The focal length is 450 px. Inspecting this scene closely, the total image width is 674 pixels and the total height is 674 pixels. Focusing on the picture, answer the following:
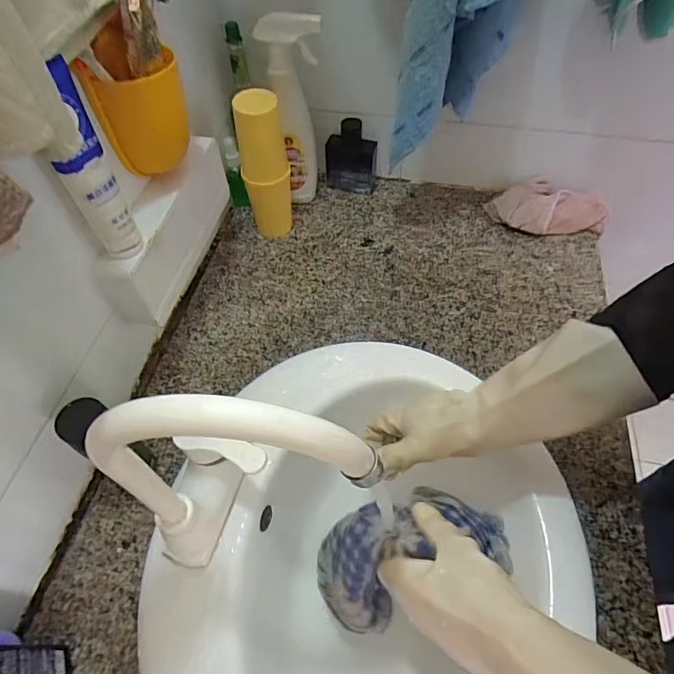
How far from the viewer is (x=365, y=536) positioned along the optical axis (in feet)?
1.290

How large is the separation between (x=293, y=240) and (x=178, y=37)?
0.329 m

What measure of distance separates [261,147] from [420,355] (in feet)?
1.138

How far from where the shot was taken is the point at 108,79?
42.1 centimetres

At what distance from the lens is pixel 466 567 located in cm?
34.2

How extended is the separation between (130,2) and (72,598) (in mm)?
581

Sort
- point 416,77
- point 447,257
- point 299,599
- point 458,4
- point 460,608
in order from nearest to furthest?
point 460,608 → point 458,4 → point 416,77 → point 299,599 → point 447,257

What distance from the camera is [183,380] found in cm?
58.5

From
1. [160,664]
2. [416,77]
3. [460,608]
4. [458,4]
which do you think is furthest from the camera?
[416,77]

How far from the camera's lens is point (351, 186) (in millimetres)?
797

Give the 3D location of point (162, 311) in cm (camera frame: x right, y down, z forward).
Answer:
(-20.3, -2.9, 52.3)

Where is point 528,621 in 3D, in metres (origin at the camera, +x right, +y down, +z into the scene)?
(0.133, 0.197, 0.305)

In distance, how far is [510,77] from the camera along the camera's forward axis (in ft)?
1.987

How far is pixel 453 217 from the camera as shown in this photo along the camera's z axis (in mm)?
759

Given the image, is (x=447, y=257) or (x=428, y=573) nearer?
(x=428, y=573)

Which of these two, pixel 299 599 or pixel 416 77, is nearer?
pixel 416 77

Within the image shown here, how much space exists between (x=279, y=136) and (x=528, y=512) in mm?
585

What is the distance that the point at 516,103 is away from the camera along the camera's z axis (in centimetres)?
65.5

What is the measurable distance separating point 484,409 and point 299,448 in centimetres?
23.2

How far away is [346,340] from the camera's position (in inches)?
24.20

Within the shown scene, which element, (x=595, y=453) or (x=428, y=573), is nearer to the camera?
(x=428, y=573)

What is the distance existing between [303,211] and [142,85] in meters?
0.368

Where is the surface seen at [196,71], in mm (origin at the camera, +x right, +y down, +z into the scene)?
(-218, -411, 706)
